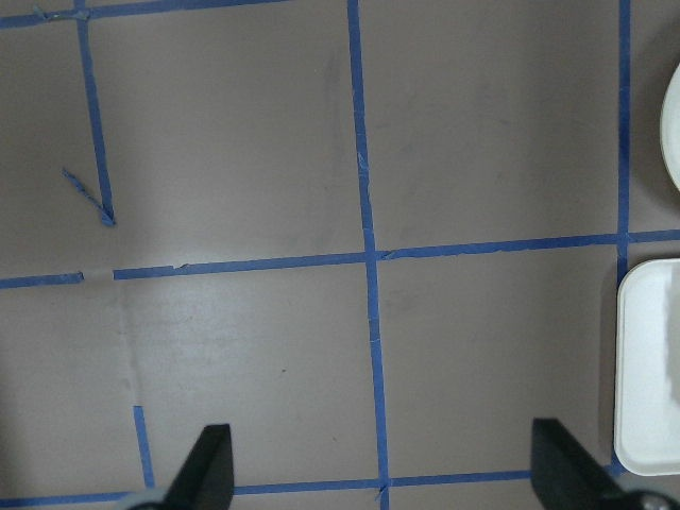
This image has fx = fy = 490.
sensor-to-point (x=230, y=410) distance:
50.3 centimeters
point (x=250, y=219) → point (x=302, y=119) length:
10.5 centimeters
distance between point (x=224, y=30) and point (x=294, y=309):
26.4 centimeters
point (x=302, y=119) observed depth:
45.2 centimeters
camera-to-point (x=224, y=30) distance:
44.0 centimeters
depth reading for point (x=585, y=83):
44.1 centimeters
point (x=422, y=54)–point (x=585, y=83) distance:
14.9 centimeters
